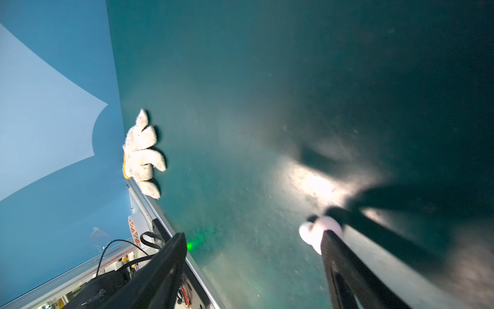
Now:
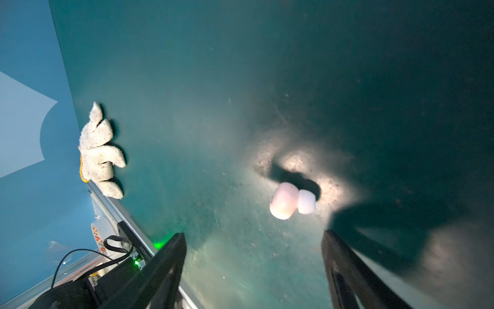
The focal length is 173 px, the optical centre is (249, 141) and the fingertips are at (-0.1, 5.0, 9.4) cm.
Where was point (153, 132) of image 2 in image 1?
[196, 144]
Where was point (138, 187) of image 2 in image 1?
[175, 190]
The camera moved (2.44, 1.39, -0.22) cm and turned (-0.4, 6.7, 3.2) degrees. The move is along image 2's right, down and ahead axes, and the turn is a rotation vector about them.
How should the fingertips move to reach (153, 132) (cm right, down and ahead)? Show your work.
Match in image 1: (196, 144)
Lens distortion: small
With the camera's turn undone = (196, 144) rotated by (0.4, -6.7, -3.2) degrees = (173, 147)
Shift in x = 173 - 153 = 20 px
Pixels from centre = 173 - 249 = -76 px
Depth = (focal length * move right - pixels from centre * move ahead) / shift = (173 * 2.44 - (-76) * (-0.22)) / 20 = (422.12 - 16.72) / 20 = 405.4 / 20 = 20.3 cm
Right of the camera: about -11.3 cm
Down from the camera: about -0.9 cm
From the fingertips = (right, down, depth) - fingertips = (-11.3, -0.9, 20.3) - (-0.1, 5.0, 9.4) = (-11.2, -5.9, 10.9) cm
Between the fingers? no
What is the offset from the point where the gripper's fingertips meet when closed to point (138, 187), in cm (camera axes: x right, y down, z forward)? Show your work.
Match in image 1: (175, 190)
Lens distortion: small
With the camera's turn undone = (175, 190) rotated by (0.4, -6.7, -3.2) degrees = (153, 196)
Shift in x = 153 - 138 = 15 px
Pixels from centre = 153 - 249 = -96 px
Depth = (focal length * move right - pixels from centre * move ahead) / shift = (173 * 2.44 - (-96) * (-0.22)) / 15 = (422.12 - 21.12) / 15 = 401 / 15 = 26.7 cm
Right of the camera: about -17.2 cm
Down from the camera: about 6.7 cm
From the fingertips = (right, down, depth) - fingertips = (-17.2, 6.7, 26.7) - (-0.1, 5.0, 9.4) = (-17.1, 1.7, 17.3) cm
Between the fingers? no
